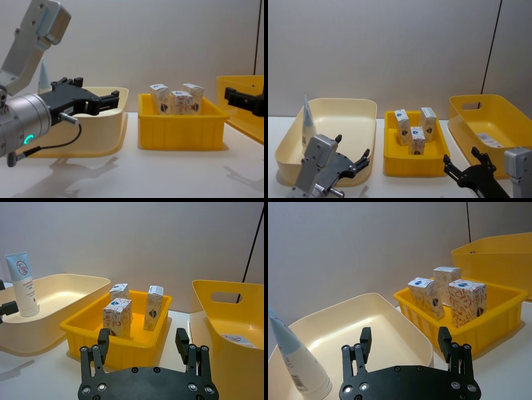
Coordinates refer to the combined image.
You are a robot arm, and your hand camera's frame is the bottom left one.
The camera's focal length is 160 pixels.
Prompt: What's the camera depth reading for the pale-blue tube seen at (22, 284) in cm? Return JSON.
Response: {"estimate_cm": 42.7}

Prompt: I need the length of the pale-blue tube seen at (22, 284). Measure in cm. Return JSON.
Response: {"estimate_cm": 17.5}

